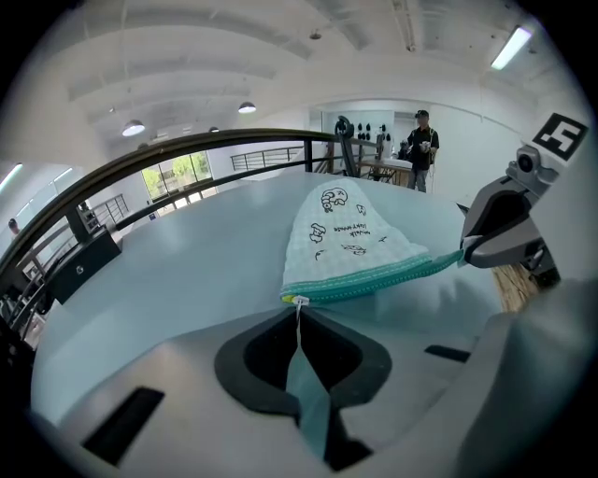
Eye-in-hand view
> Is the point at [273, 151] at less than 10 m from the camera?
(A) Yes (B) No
A
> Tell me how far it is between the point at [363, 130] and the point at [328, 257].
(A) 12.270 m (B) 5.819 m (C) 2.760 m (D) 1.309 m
B
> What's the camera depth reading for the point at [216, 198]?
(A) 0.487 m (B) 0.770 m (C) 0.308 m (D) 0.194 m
A
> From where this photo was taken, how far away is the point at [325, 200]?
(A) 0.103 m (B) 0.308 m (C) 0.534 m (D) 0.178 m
D
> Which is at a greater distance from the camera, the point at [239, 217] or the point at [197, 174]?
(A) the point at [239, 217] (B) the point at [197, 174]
B
